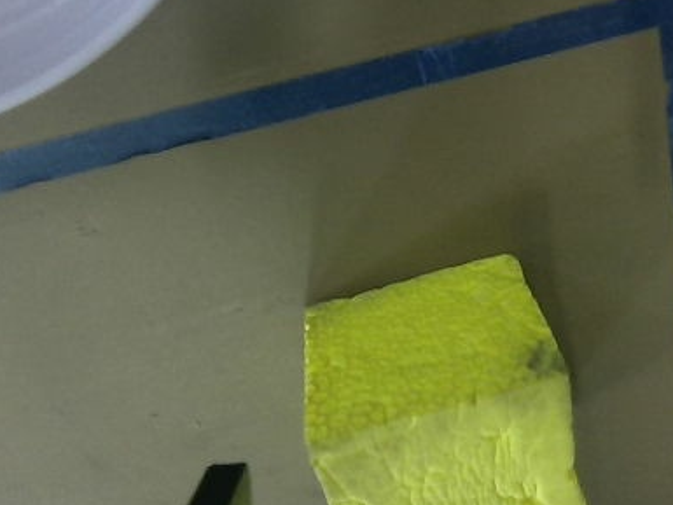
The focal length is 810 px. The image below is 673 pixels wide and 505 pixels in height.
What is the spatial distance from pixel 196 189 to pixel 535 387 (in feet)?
0.313

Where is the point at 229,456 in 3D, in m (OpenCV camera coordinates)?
(-0.030, 0.059, 0.244)

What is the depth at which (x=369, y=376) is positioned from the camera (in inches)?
7.14

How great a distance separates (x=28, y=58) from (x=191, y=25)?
38 millimetres

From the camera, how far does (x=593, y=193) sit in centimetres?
20.8

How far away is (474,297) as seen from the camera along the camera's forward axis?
0.197m

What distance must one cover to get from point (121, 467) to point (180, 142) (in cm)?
10.1

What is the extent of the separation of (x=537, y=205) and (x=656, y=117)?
0.038 meters

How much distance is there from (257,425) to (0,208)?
91 millimetres

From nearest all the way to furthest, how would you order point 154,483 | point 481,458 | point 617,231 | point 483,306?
point 481,458 < point 483,306 < point 617,231 < point 154,483

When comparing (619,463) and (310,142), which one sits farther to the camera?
(619,463)

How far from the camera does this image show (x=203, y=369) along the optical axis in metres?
0.229

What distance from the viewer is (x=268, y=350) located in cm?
22.7

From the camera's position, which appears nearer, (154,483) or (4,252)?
(4,252)

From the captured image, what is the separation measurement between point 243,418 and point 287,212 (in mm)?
66

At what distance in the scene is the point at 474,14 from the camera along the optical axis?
186 mm

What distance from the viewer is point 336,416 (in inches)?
6.79

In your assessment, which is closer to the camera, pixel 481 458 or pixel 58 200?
pixel 481 458

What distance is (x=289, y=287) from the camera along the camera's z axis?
21.8 centimetres

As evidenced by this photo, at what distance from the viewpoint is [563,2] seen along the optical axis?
0.185 m

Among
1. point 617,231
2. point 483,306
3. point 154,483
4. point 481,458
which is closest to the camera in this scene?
point 481,458

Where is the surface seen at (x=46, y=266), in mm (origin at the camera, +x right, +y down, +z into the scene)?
(-72, 3, 213)

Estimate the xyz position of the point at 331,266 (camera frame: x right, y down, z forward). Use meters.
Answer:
(-0.001, 0.004, 0.216)
